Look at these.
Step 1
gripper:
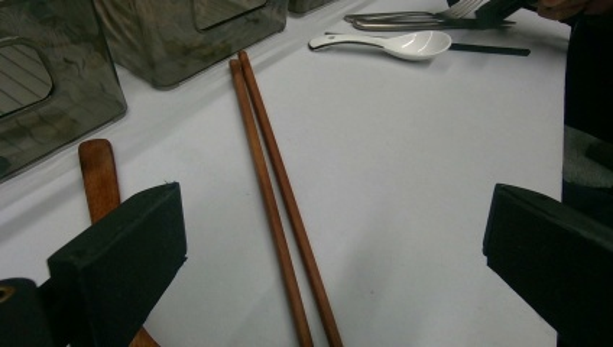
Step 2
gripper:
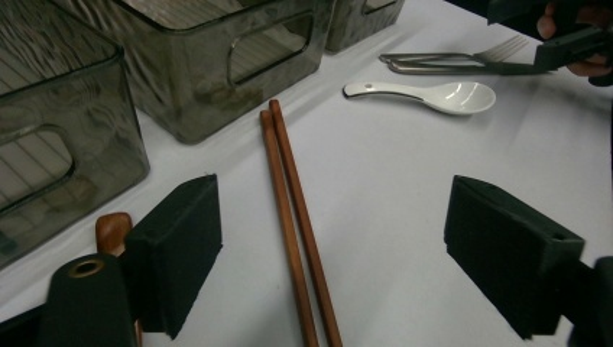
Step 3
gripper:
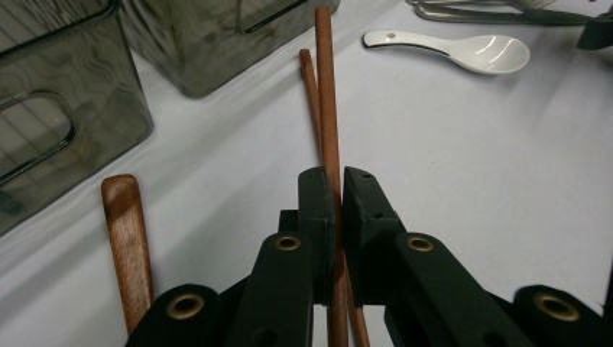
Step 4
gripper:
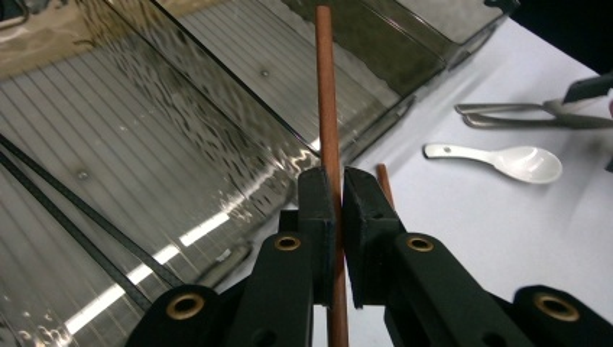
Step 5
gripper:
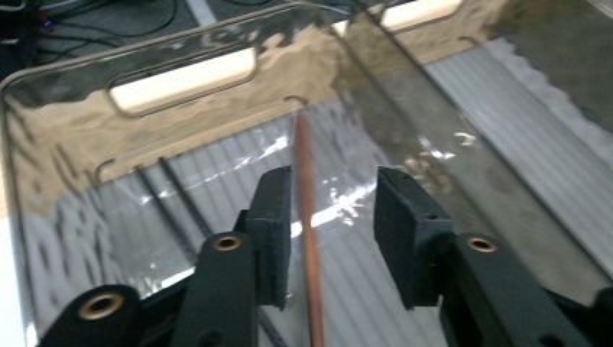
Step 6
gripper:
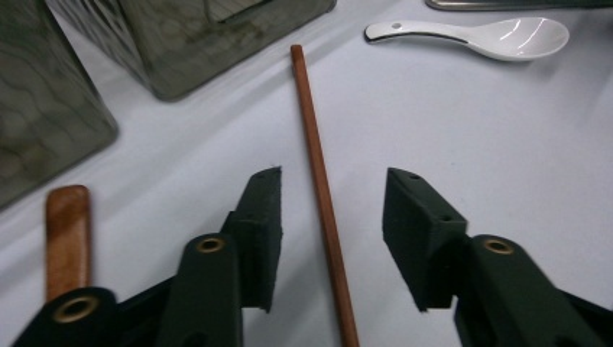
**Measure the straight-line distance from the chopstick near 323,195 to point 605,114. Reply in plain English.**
The 3D distance between the chopstick near 323,195 and point 605,114 comes to 7.9 in.

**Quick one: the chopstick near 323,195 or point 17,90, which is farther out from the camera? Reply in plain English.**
Between point 17,90 and the chopstick near 323,195, the one lying at greater depth is the chopstick near 323,195.

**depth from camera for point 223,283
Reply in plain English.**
The estimated depth of point 223,283 from the camera is 2.3 in.

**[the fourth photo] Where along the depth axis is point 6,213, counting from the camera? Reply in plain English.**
Seen from the camera, point 6,213 lies at a depth of 8.0 in.

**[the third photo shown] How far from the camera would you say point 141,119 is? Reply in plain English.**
Point 141,119 has a depth from the camera of 6.2 in.

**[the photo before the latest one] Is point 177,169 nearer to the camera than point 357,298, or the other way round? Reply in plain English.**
Comparing how far point 357,298 and point 177,169 are from the camera, the nearer is point 357,298.

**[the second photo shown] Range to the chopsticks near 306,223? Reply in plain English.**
Relative to the camera, the chopsticks near 306,223 sit at a depth of 7.1 in.

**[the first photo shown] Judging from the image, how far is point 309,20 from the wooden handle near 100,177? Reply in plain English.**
As the crow flies, point 309,20 to the wooden handle near 100,177 is 10.1 in.

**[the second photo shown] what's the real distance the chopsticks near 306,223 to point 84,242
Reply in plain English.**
The distance of the chopsticks near 306,223 from point 84,242 is about 4.4 in.

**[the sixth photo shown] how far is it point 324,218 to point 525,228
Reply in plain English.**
Point 525,228 lies at a distance from point 324,218 of about 4.0 in.

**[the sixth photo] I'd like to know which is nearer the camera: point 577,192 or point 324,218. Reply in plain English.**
Point 577,192 and point 324,218 differ in depth, and the closer of them is point 324,218.

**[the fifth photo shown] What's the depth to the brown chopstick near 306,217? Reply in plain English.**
The photo places the brown chopstick near 306,217 at a depth of 7.7 in.

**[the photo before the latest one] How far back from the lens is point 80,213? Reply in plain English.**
The distance between the camera and point 80,213 comes out to 6.2 in.

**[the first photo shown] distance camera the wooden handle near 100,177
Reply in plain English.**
The wooden handle near 100,177 lies at roughly 6.3 in from the camera.

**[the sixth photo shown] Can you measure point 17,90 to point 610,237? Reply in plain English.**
The 3D distance between point 17,90 and point 610,237 comes to 10.4 in.

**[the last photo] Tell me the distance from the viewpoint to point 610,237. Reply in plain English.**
The distance between the camera and point 610,237 comes out to 6.2 in.

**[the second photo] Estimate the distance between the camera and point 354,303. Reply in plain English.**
The depth of point 354,303 is 6.3 in.

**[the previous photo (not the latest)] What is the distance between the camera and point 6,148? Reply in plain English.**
The camera is separated from point 6,148 by 4.7 in.

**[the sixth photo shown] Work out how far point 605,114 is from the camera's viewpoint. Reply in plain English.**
From the lens, point 605,114 is about 8.0 in away.

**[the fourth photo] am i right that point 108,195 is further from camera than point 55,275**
Yes.

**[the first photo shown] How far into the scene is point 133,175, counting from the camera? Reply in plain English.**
The estimated depth of point 133,175 from the camera is 6.7 in.

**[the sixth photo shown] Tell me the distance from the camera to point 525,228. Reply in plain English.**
The depth of point 525,228 is 6.1 in.

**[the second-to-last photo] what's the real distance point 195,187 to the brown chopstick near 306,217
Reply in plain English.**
A straight line from point 195,187 to the brown chopstick near 306,217 would be 2.9 in long.

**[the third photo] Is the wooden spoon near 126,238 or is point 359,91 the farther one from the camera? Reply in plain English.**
Checking the wooden spoon near 126,238 against point 359,91, the farther from the camera turns out to be point 359,91.

